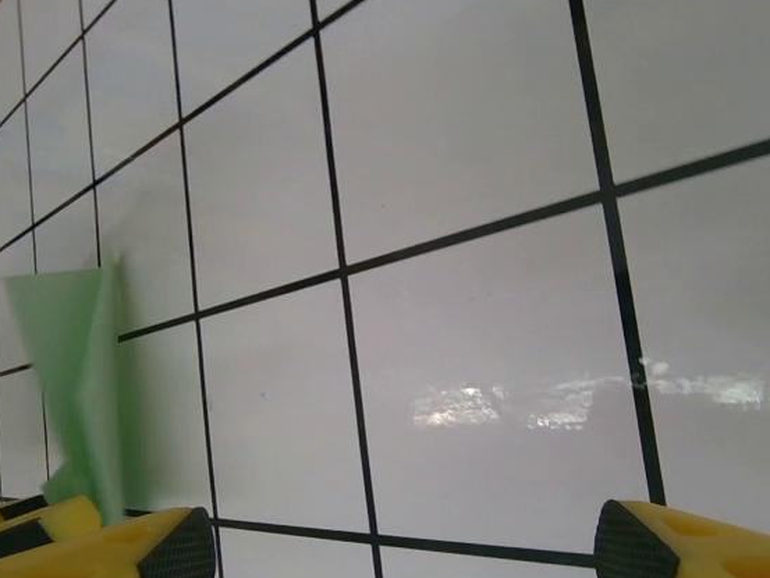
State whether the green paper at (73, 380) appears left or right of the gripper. Relative to the end effector, the green paper at (73, 380) falls on the left.
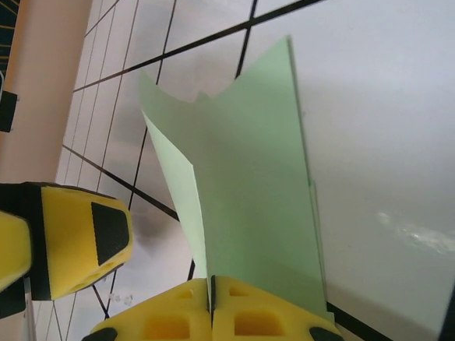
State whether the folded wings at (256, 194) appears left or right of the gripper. Relative to the end effector, the folded wings at (256, 194) falls on the right.
